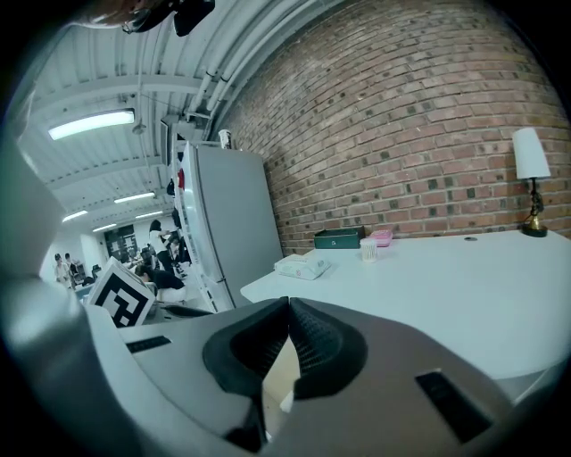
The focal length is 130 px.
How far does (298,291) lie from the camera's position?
36.7cm

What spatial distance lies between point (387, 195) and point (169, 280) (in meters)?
2.321

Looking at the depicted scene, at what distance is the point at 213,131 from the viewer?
174.3cm

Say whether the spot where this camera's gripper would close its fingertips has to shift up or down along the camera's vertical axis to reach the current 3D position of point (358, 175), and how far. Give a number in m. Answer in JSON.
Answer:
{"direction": "up", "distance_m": 0.335}

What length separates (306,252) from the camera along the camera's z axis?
100.4cm

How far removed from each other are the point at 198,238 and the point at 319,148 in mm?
960

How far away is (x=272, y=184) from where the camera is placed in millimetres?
1094

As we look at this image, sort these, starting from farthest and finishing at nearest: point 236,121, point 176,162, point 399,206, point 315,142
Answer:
1. point 236,121
2. point 176,162
3. point 315,142
4. point 399,206

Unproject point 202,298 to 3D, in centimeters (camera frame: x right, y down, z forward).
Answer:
(-141.7, 116.9, 187.2)

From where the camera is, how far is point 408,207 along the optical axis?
507mm

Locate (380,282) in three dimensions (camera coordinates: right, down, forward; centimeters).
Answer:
(24.4, 14.3, 30.1)

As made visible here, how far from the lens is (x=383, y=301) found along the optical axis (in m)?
0.234

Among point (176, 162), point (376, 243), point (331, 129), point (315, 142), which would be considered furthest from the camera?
point (176, 162)

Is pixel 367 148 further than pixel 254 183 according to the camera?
No

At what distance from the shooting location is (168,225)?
440.2 centimetres

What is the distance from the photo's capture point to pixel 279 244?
3.580ft

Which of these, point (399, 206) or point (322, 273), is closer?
point (322, 273)

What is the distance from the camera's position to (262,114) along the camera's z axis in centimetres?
99.5

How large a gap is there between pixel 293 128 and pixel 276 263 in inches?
36.03

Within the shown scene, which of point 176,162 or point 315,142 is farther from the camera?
point 176,162

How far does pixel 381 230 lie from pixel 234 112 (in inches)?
77.12

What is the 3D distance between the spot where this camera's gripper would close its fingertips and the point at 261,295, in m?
0.326

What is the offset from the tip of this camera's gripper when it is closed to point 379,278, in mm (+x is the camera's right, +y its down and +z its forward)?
(262, 85, 213)

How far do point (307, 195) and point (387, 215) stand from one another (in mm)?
506

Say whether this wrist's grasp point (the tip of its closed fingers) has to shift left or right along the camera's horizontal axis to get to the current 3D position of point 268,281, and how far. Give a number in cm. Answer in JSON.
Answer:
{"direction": "left", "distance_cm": 6.3}

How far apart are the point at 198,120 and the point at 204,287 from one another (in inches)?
87.49

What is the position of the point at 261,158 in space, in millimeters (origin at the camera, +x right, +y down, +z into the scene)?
(-214, -572, 1014)
